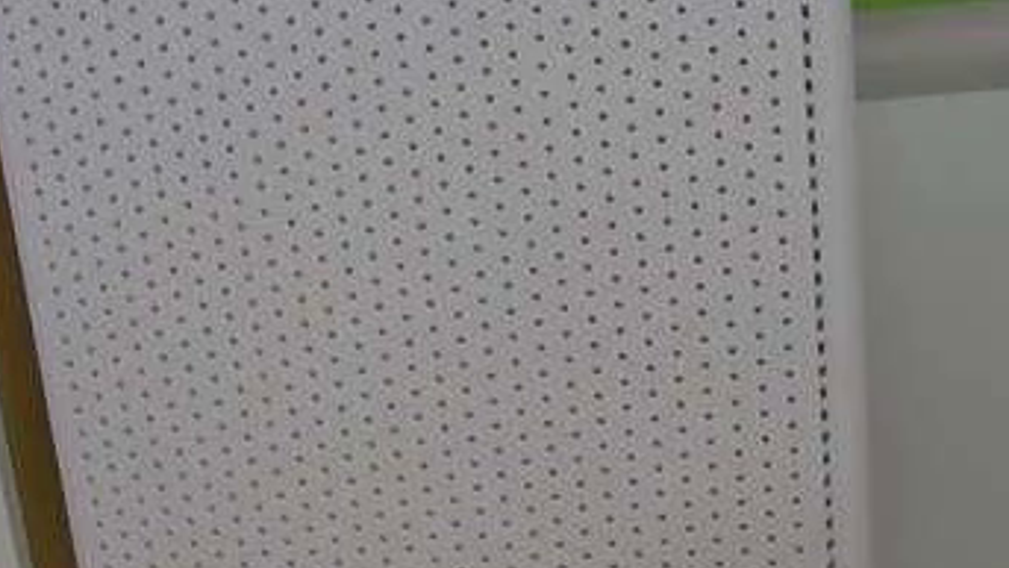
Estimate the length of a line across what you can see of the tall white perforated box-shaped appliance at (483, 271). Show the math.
True span ~ 53.7 cm
Edges: (40, 352), (850, 205)
Span in pixels = sqrt((850 - 40)**2 + (352 - 205)**2) = 823 px
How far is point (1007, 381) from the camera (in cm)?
120.4
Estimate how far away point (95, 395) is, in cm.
76.9
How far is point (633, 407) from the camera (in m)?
0.719
